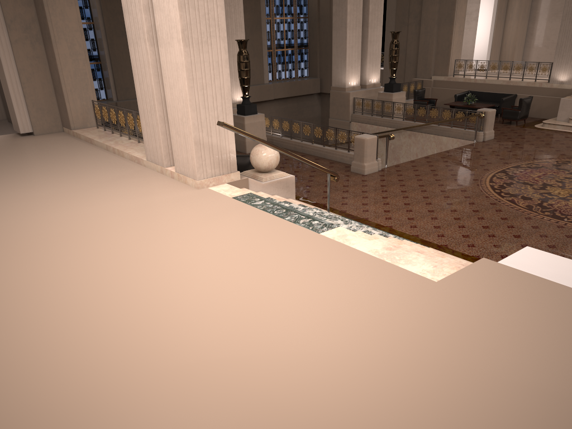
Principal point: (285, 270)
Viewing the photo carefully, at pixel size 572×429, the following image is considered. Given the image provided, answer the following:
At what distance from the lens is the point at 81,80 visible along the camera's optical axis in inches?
433

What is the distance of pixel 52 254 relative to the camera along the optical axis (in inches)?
207

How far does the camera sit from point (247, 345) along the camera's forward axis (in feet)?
12.0

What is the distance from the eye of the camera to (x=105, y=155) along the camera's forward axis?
30.8 ft

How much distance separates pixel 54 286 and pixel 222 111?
3.67m

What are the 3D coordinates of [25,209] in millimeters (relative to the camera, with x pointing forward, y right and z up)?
(6652, -3515, 835)

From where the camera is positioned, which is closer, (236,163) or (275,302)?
(275,302)

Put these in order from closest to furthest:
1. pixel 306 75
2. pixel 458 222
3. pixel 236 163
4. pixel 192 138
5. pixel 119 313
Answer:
1. pixel 119 313
2. pixel 192 138
3. pixel 236 163
4. pixel 458 222
5. pixel 306 75

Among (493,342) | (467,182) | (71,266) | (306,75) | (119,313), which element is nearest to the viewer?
(493,342)

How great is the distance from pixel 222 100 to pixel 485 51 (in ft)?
61.8

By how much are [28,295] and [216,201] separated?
286 cm

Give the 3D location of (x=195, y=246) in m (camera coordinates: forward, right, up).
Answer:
(5.33, -0.98, 0.26)

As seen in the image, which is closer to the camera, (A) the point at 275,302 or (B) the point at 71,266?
(A) the point at 275,302

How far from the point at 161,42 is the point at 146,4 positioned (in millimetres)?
661

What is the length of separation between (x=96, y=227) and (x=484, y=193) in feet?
23.8

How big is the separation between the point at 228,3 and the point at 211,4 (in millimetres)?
7846

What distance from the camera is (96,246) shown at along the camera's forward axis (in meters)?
5.41

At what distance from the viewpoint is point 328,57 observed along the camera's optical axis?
2366 cm

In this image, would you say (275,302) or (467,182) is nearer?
(275,302)

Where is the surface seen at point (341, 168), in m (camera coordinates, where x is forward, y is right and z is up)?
(11.68, 1.31, 2.43)

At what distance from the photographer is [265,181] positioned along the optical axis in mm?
8002

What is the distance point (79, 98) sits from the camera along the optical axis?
11.1m

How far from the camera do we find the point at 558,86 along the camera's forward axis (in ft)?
52.5
